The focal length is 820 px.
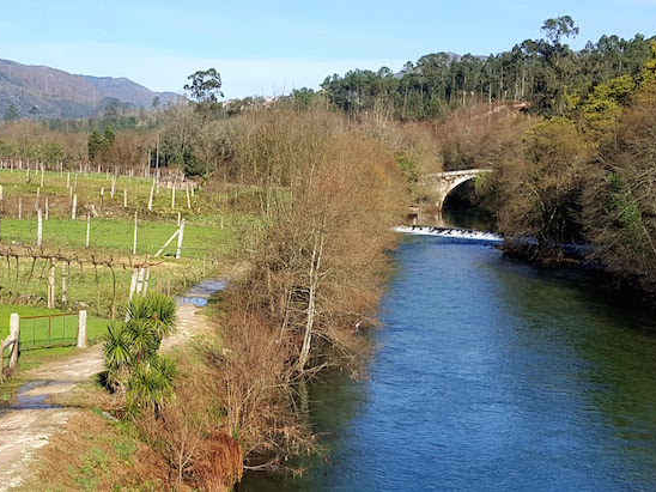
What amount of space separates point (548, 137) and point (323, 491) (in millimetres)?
55055

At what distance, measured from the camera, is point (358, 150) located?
6829 cm

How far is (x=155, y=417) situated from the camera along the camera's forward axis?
22.7m

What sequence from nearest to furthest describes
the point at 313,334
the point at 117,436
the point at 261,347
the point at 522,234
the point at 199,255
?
the point at 117,436, the point at 261,347, the point at 313,334, the point at 199,255, the point at 522,234

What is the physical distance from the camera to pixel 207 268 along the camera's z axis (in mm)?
48405

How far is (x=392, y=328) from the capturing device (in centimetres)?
4105

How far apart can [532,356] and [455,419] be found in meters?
9.91

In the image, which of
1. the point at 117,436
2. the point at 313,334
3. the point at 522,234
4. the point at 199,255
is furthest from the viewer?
the point at 522,234

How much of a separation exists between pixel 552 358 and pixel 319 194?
13.0m

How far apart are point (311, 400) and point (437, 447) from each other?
560 cm

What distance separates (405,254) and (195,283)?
2625 cm

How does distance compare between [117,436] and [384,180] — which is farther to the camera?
[384,180]

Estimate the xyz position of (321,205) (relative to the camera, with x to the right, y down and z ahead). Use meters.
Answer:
(-0.27, -1.68, 33.76)

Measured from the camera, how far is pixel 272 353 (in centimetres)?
2691

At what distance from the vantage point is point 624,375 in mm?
34913

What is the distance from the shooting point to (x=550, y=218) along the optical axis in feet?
218

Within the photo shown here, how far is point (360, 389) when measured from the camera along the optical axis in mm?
31738

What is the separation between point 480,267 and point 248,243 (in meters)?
29.8

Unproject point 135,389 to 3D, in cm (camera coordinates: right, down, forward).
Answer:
(-541, 405, 2291)

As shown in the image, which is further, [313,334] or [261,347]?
[313,334]

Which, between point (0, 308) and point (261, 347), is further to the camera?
point (0, 308)

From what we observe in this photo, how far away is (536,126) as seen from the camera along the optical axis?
77924 millimetres

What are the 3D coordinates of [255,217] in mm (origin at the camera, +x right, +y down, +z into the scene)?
(-3849, -1526, 43375)
